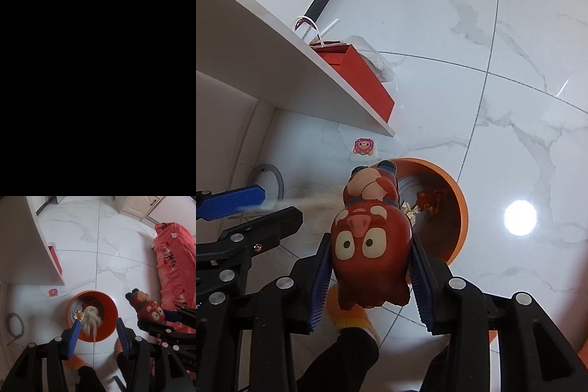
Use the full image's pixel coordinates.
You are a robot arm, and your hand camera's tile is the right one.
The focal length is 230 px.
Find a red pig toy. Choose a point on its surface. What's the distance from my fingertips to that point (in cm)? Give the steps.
Where the fingertips would meet: pixel (367, 246), depth ~ 12.9 cm
Red pig toy: pixel (369, 250), depth ~ 9.3 cm
Ahead = object depth - fingertip depth = 9.3 - 12.9 = -3.6 cm
Right of the fingertips ~ 0.0 cm
Down from the fingertips ~ -0.8 cm
Straight-line distance = sqrt(ahead**2 + right**2 + down**2) = sqrt((-3.6)**2 + 0.0**2 + (-0.8)**2) = 3.7 cm
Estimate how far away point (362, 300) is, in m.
0.10
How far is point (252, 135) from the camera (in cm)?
82.6
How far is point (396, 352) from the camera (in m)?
0.59
